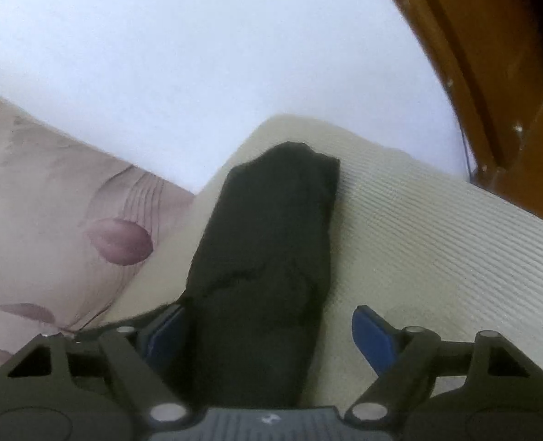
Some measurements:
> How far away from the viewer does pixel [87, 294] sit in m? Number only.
0.396
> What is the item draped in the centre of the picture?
A piece of black fabric
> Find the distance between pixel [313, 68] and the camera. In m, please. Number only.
0.417
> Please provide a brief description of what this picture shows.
A piece of black fabric lies over a beige, textured surface, with a gripper at the bottom, pinkish patterned material at the left and a brown wooden-looking piece at the upper right.
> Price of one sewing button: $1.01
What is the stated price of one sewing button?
$1.01
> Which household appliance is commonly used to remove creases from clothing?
An iron
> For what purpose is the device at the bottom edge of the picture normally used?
It is normally used to grasp and hold objects.
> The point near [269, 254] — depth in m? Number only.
0.202
